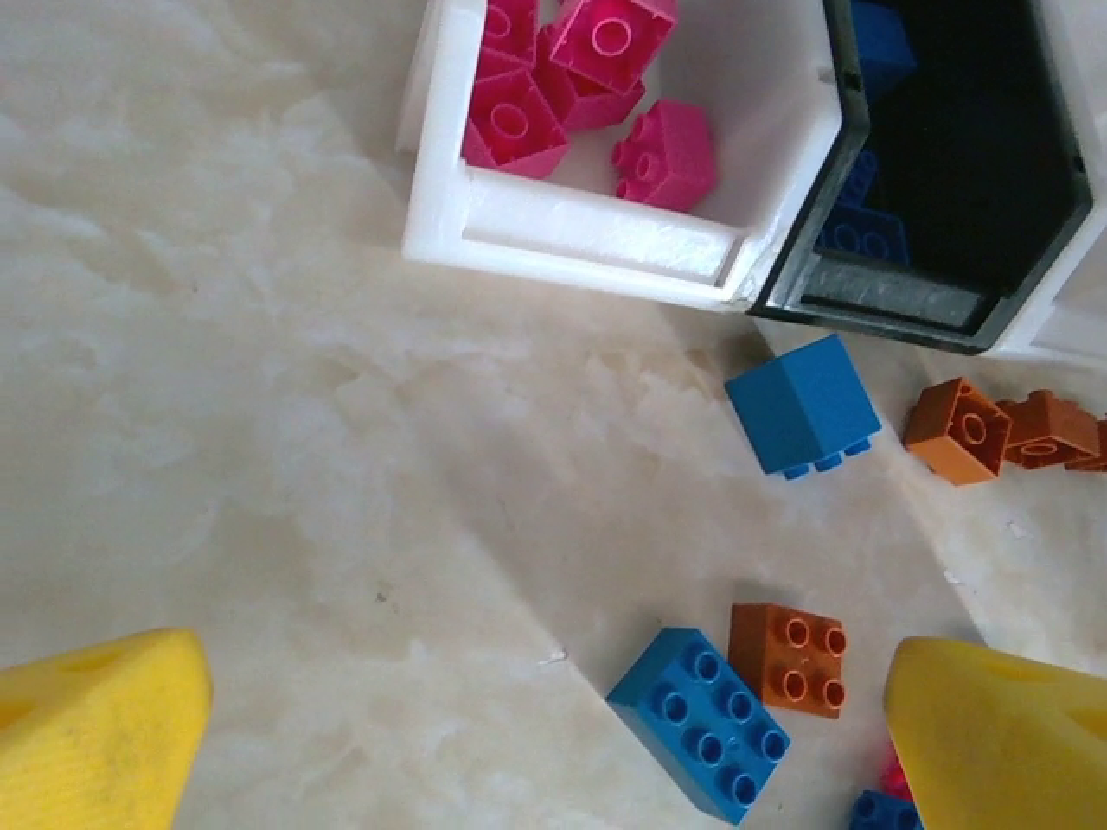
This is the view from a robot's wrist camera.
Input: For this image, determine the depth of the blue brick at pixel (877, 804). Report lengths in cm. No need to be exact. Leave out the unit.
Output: 23
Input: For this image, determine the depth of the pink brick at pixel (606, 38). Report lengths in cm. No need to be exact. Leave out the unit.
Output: 23
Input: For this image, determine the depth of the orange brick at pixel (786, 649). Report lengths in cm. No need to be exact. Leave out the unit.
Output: 22
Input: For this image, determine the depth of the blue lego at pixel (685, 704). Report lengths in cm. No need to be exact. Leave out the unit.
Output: 20
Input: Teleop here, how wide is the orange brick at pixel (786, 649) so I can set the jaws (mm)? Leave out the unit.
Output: 36
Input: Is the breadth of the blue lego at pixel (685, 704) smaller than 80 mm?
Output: Yep.
